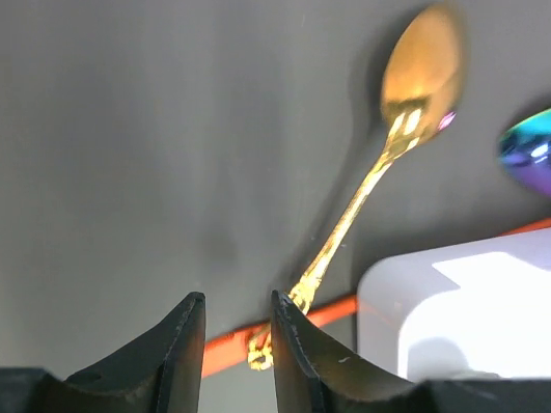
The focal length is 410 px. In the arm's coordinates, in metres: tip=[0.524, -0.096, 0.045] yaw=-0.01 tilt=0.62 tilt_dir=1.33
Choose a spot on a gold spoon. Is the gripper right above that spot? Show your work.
Gold spoon: pixel (422, 80)
Where the gripper would land: (229, 282)
Gap right in the picture ≈ 0.069 m
Gap up in the picture ≈ 0.078 m
Picture right, in the arm's axes = (cos(yaw), sin(yaw)) = (cos(-0.01), sin(-0.01)) = (1.000, -0.010)
Picture up, in the arm's axes = (-sin(yaw), cos(yaw)) = (0.010, 1.000)
Move = gap right * picture right + gap up * picture up = 0.069 * (1.000, -0.010) + 0.078 * (0.010, 1.000) = (0.070, 0.077) m
Goal = tip + move = (0.524, -0.096) + (0.070, 0.077) = (0.594, -0.019) m
Distance to move = sqrt(0.070^2 + 0.077^2) = 0.104 m
Lined up (within 0.02 m)? 0.104 >= 0.02, so no
